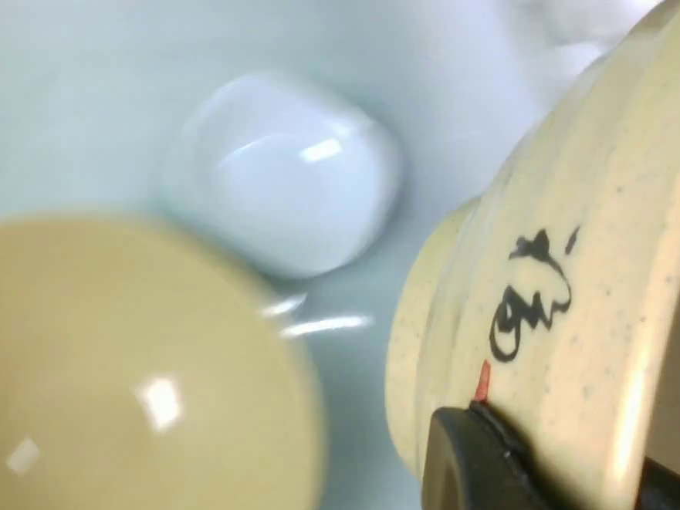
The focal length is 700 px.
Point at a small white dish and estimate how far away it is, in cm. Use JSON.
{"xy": [281, 170], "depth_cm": 45.7}
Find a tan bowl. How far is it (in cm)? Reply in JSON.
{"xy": [558, 293], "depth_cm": 9.9}
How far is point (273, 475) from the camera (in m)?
0.341
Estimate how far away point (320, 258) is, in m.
0.435
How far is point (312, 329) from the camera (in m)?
0.445
